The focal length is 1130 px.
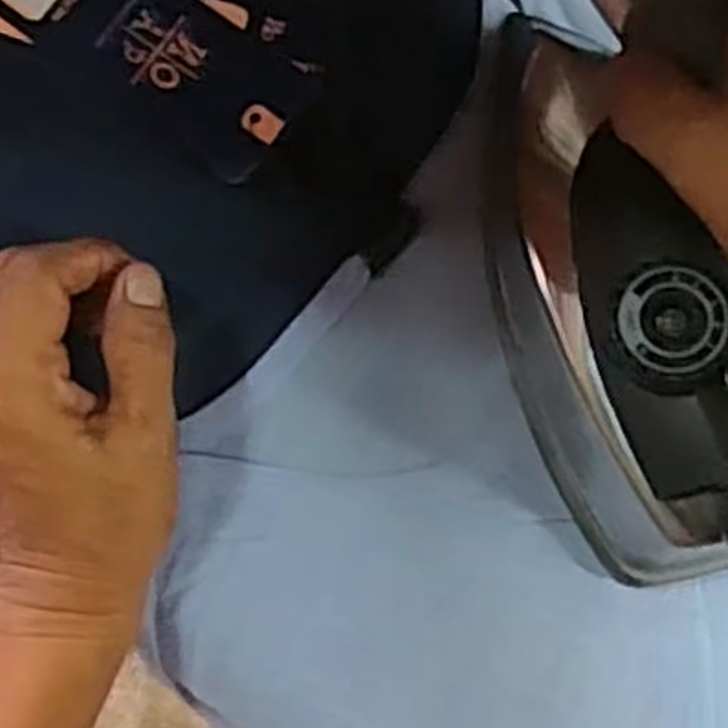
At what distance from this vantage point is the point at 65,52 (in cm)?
37.7

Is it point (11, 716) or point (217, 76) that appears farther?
point (217, 76)

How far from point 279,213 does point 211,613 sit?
13.3 centimetres

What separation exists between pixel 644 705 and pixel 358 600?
0.336 ft

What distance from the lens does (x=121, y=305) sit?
0.320 m

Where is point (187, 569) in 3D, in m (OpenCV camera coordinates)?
(-0.057, 0.066, 0.361)

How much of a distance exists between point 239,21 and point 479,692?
237mm

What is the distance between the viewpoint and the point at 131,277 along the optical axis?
324mm

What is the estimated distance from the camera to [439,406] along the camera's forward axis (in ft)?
1.248

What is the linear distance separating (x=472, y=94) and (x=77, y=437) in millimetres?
181

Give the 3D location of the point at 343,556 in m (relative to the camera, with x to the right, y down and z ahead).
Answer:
(-0.007, 0.064, 0.371)

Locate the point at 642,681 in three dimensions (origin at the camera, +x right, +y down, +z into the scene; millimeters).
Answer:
(94, 107, 375)

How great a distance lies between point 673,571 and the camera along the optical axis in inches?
14.11

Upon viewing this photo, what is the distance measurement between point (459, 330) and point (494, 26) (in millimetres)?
108

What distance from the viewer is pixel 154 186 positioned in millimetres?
374

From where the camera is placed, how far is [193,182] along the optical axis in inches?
14.72

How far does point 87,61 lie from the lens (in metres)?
0.376

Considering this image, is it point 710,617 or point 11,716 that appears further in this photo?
point 710,617

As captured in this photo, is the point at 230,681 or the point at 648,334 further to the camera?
the point at 230,681

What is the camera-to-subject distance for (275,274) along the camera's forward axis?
0.374m

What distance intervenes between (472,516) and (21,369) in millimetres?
155
